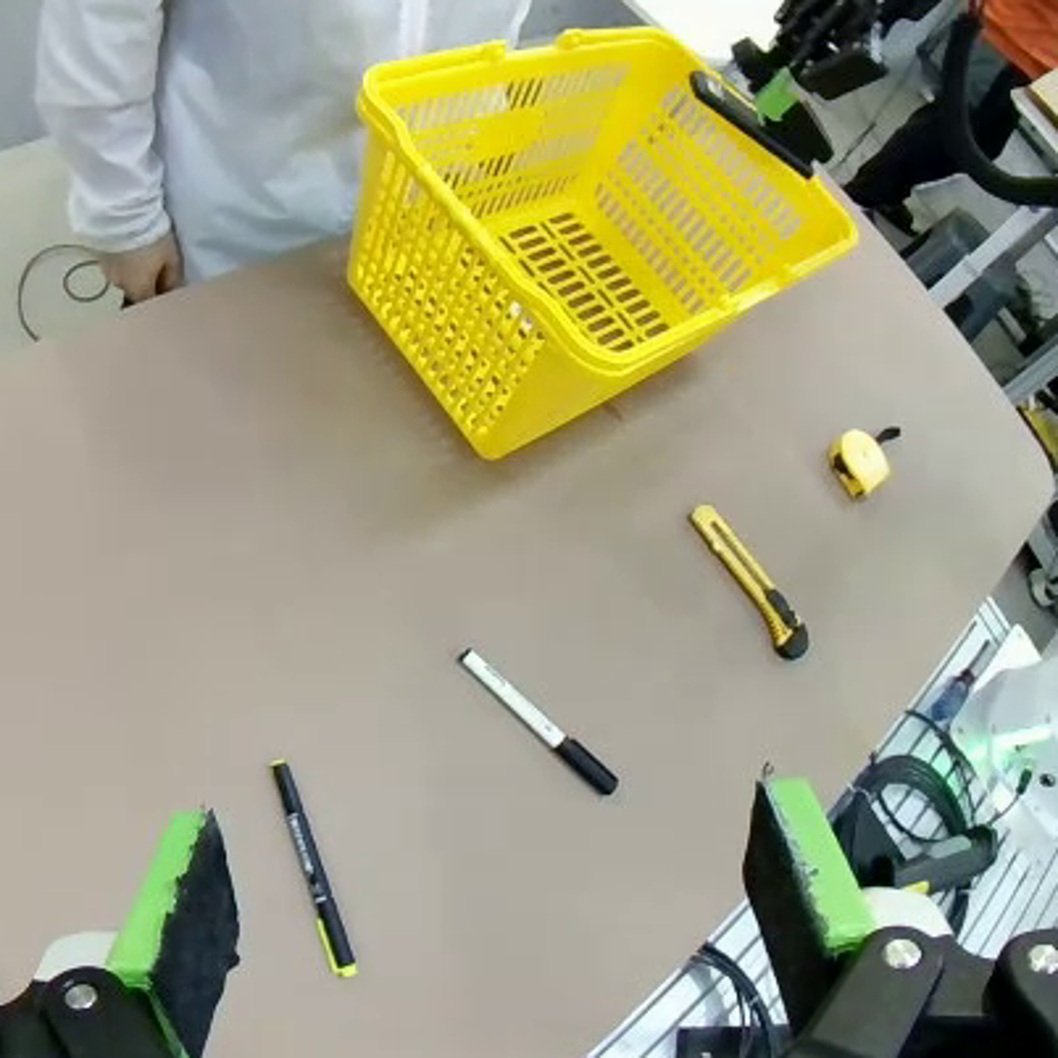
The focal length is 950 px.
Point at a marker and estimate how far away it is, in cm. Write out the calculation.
Pixel: (569, 751)
Opposite edges: (461, 654), (614, 790)
Apparent size = sqrt((614 - 461)**2 + (790 - 654)**2) = 205 px
Actual size ~ 13.9 cm
Depth = focal length * actual size / apparent size = 950 * 13.9 / 205 = 64.4 cm
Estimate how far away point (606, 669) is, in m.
0.66
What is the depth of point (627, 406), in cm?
77.1
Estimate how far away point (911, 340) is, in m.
0.98
